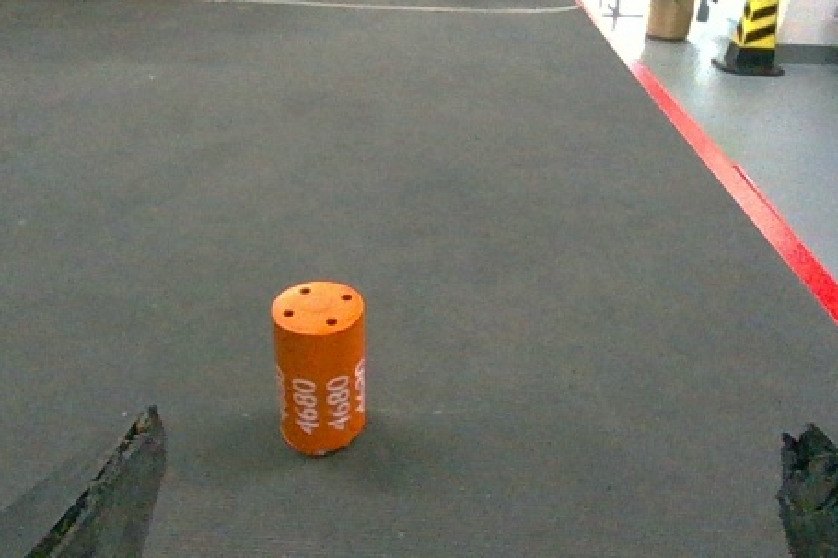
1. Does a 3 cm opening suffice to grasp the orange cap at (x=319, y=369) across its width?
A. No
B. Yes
A
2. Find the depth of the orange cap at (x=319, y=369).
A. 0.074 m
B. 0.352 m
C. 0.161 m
B
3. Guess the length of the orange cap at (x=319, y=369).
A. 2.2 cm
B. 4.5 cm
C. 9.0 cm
C
